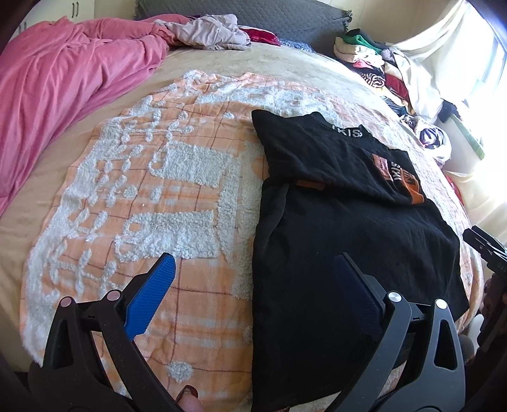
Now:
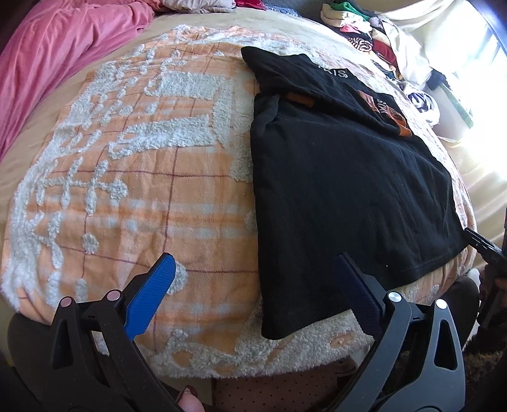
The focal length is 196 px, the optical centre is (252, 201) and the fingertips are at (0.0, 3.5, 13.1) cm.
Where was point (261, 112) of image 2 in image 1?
[266, 217]
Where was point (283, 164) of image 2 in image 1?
[282, 286]
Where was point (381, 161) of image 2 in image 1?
[386, 256]
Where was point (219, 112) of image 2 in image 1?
[224, 208]
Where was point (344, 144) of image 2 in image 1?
[349, 245]
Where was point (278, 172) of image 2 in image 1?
[276, 295]
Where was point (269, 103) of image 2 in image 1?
[275, 202]
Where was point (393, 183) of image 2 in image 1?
[395, 278]
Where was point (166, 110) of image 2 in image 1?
[170, 199]
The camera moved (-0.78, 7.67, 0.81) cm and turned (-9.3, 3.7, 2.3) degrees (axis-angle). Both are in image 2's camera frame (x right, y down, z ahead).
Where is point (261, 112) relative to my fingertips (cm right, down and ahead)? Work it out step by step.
Same point in image 1: (266, 217)
Lens distortion: too large to triangulate
Estimated depth ~ 19.1 cm
Right of the camera ~ 0.9 cm
Down from the camera ~ -9.4 cm
Offset = (right, down, depth) - fingertips = (0.9, -9.4, 19.1) - (0.0, 3.5, 13.1) = (0.9, -12.9, 6.0) cm
Would closing now pinch that exact spot? no
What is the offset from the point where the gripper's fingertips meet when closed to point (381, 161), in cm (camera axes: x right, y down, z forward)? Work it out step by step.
Same point in image 1: (386, 256)
Lens distortion: too large to triangulate
Estimated depth ~ 20.1 cm
Right of the camera ~ 15.9 cm
Down from the camera ~ -5.0 cm
Offset = (right, down, depth) - fingertips = (15.9, -5.0, 20.1) - (0.0, 3.5, 13.1) = (15.9, -8.5, 7.0) cm
Would closing now pinch that exact spot? no
